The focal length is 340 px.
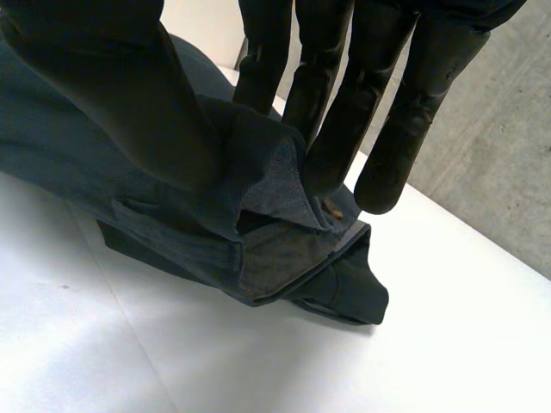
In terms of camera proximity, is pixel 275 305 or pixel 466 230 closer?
pixel 275 305

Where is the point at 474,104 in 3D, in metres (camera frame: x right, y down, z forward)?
(0.318, -0.156, 0.528)

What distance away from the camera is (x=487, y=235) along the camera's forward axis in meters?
0.533

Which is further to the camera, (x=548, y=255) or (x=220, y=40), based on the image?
(x=220, y=40)

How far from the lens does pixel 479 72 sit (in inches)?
20.50

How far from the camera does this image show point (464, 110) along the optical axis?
0.539 metres

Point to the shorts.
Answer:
[284, 258]

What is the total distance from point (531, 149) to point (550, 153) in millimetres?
23

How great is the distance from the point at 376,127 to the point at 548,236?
317 mm

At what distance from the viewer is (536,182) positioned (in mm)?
485

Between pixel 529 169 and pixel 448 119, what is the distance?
14.0 centimetres

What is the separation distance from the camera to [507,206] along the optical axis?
1.683ft

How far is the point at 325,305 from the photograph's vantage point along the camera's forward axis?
0.219m

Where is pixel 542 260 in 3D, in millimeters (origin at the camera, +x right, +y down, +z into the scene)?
(394, 83, 489)

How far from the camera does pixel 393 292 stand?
11.25 inches

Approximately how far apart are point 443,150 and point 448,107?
0.069 meters

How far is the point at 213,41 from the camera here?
783mm

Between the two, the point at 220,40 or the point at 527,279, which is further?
the point at 220,40
